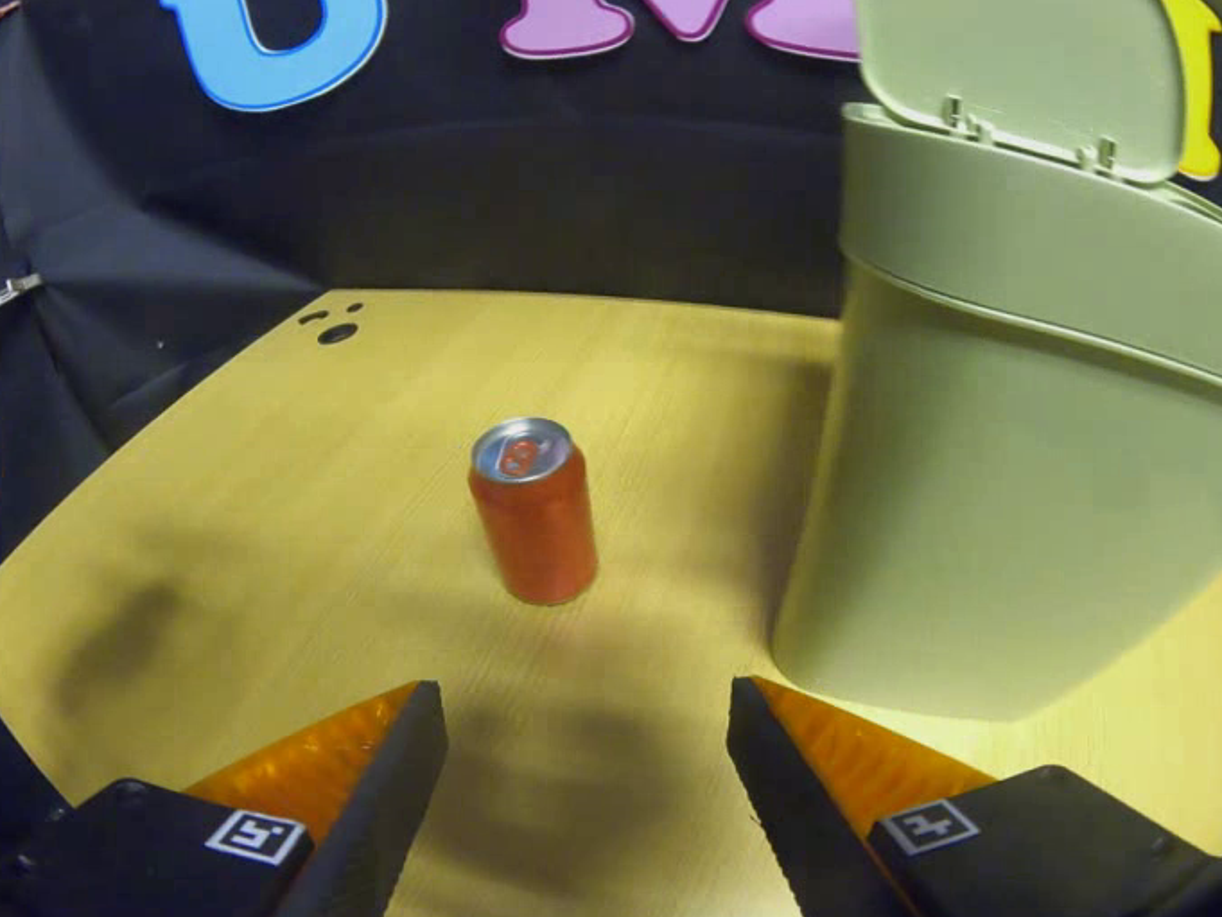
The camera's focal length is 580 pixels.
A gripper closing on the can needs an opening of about 2.2 inches.
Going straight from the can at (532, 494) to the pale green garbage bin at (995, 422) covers 8.1 inches.
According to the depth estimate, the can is 11.0 inches from the camera.
